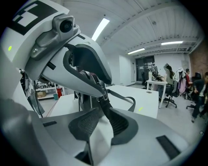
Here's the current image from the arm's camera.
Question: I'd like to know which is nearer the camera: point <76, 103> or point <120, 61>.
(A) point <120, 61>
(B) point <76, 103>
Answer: (B) point <76, 103>

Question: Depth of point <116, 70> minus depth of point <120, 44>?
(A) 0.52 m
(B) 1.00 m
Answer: (B) 1.00 m

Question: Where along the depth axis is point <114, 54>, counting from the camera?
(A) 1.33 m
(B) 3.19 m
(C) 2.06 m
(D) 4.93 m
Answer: (B) 3.19 m

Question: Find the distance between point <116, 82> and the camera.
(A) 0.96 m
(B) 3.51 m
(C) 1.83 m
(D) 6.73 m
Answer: (B) 3.51 m

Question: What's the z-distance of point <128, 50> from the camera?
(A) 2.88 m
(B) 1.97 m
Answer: (A) 2.88 m

